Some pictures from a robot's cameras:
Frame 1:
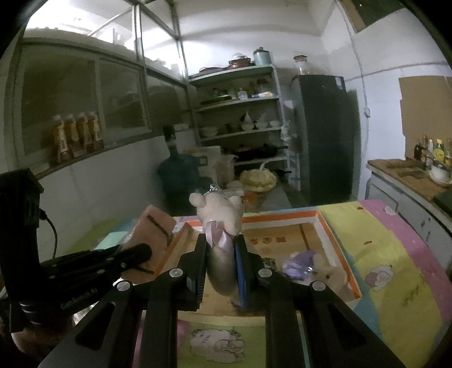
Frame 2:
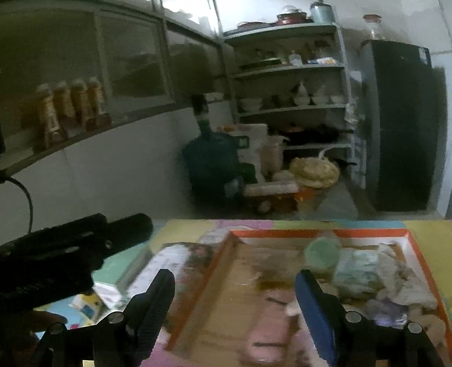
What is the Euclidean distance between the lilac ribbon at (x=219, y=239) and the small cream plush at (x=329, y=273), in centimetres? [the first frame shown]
16.7 cm
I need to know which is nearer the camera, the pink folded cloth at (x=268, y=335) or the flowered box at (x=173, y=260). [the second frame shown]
The pink folded cloth
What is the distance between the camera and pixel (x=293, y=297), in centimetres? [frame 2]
21.8 cm
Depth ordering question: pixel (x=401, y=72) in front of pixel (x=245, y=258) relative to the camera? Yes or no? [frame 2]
No
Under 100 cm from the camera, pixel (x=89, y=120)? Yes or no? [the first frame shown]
Yes
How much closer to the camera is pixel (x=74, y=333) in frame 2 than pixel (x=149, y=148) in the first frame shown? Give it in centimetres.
94.2 cm
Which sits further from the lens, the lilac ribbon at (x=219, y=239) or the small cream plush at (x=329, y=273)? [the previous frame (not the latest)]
The small cream plush
